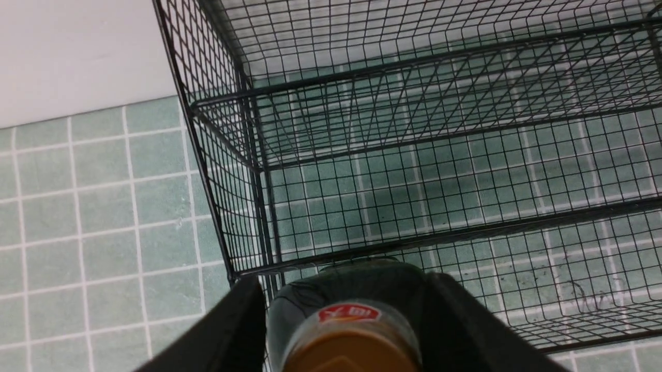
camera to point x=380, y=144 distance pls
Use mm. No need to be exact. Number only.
386
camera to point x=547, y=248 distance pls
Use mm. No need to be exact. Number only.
377
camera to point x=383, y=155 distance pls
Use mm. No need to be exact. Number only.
390
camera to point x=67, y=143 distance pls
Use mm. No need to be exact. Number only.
404
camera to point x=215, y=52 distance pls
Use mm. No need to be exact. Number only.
307
